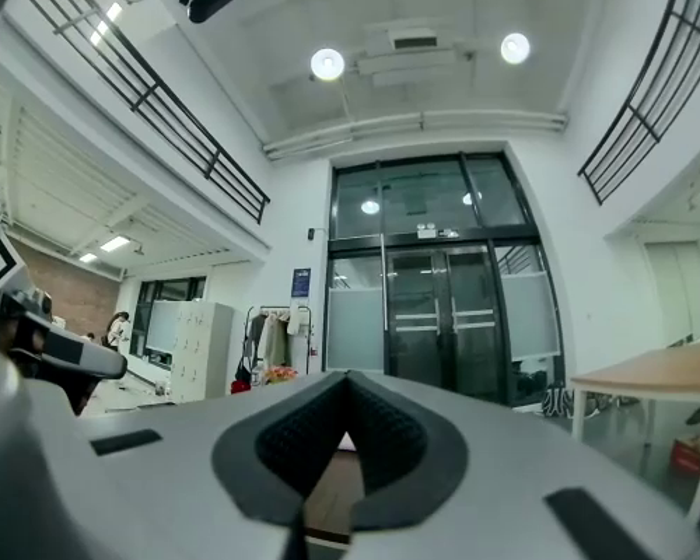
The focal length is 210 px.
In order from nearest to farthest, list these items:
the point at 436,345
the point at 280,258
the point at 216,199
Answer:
the point at 216,199, the point at 436,345, the point at 280,258

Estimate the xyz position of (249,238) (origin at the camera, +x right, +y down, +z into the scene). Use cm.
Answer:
(-155.1, -63.4, 303.8)

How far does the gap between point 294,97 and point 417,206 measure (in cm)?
334.7

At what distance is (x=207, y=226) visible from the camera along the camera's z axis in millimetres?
2265

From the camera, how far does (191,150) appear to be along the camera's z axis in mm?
2078

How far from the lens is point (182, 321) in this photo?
115.94 inches

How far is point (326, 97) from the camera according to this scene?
3375 mm

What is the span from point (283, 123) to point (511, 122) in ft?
15.420

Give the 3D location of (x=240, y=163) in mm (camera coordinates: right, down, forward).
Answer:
(-1890, -2002, 3075)

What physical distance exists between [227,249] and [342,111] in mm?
3701

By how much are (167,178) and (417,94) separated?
4383mm

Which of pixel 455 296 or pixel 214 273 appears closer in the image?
pixel 455 296

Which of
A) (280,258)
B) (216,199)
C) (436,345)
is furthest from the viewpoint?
(280,258)

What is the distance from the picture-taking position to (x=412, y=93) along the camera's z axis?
3.147 metres

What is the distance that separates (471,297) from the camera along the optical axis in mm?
2739

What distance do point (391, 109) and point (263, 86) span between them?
2.590m

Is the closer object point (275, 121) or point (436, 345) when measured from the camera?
point (436, 345)

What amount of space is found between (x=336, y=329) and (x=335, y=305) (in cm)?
37.0

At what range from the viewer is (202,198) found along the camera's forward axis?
7.011ft

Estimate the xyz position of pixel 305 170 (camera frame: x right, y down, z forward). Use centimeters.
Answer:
(-87.6, -218.9, 384.3)

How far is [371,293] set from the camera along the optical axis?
3171mm

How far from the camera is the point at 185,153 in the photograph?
1985 millimetres

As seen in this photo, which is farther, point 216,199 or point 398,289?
point 398,289
